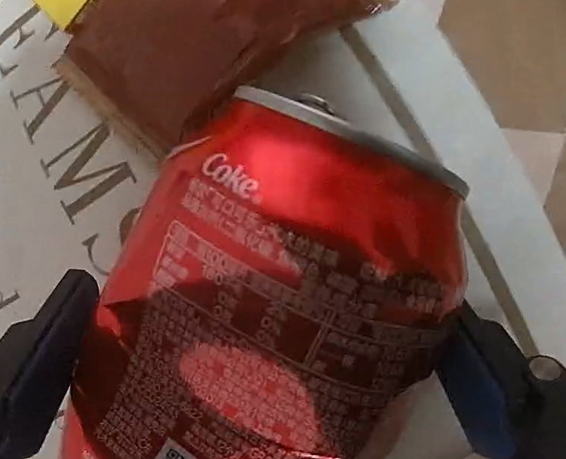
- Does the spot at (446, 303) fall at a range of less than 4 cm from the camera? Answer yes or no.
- no
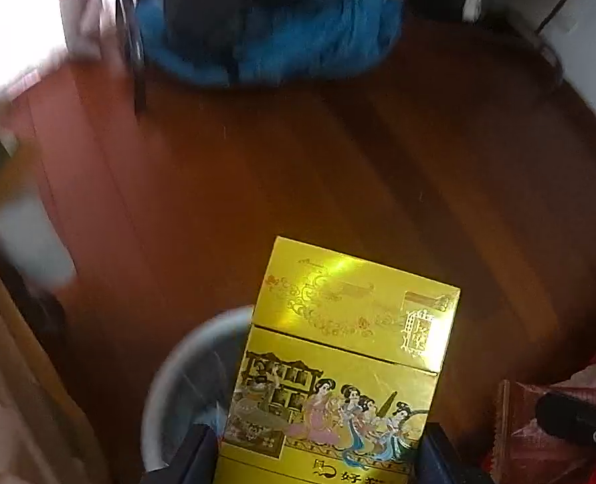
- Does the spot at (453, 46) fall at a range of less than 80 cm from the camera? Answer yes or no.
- no
